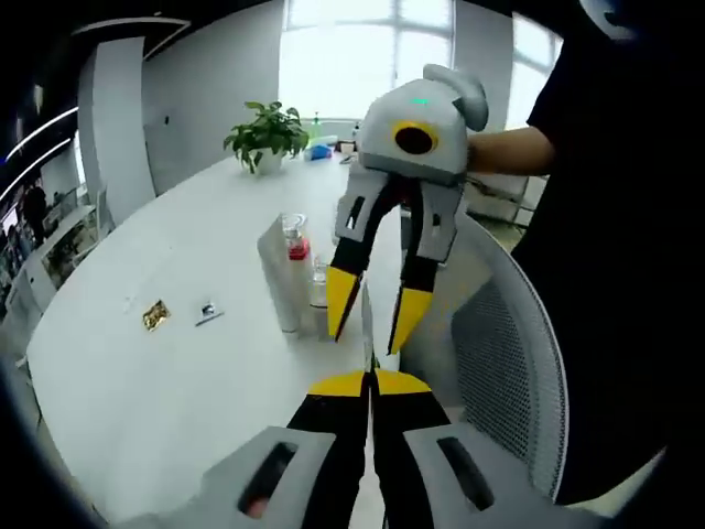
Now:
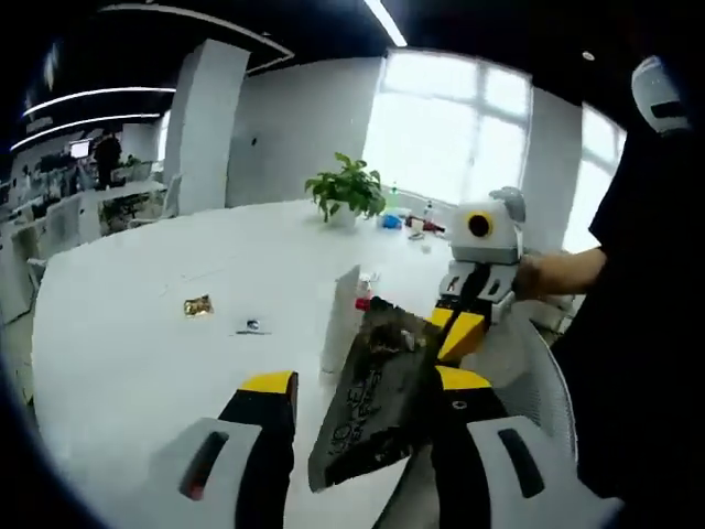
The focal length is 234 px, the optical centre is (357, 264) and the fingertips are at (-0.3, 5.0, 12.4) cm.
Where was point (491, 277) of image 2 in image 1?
[427, 207]
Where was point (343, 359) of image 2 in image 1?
[299, 316]
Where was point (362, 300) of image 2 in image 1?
[296, 250]
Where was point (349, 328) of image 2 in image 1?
[292, 283]
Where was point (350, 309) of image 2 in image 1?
[286, 262]
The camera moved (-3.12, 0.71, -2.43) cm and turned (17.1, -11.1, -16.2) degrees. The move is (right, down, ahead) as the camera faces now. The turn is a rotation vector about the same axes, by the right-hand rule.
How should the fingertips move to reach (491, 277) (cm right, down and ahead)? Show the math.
Same point in image 1: (427, 207)
Lens distortion: too large to triangulate
Depth by eye ≈ 20.2 cm
Right of the camera ≈ 13.1 cm
Down from the camera ≈ 1.2 cm
From the fingertips = (right, down, depth) − fingertips = (13.1, 1.2, 20.2) − (-0.3, 5.0, 12.4) = (13.4, -3.8, 7.8) cm
Between the fingers? no
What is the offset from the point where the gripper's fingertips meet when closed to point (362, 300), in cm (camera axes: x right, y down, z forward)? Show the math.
Same point in image 1: (296, 250)
Lens distortion: small
With the camera's turn undone = (296, 250) rotated by (-17.1, 11.1, 16.2) degrees = (338, 309)
Disparity in x = 338 − 362 = -24 px
Pixels from centre = 338 − 357 = -19 px
Depth = (focal length × move right − pixels from centre × move ahead) ÷ disparity = (234 × (-3.12) − (-19) × (-2.43)) ÷ (-24) = (-730.08 − 46.17) ÷ (-24) = -776.25 ÷ (-24) = 32.3 cm
Right of the camera = (x − centre x) × depth ÷ focal length = (362 − 357) × 32.3 ÷ 234 = 0.7 cm
Down from the camera = (y − centre y) × depth ÷ focal length = (300 − 264) × 32.3 ÷ 234 = 5.0 cm
From the fingertips = (right, down, depth) − fingertips = (0.7, 5.0, 32.3) − (-0.3, 5.0, 12.4) = (1.0, 0.0, 19.9) cm
Between the fingers? no
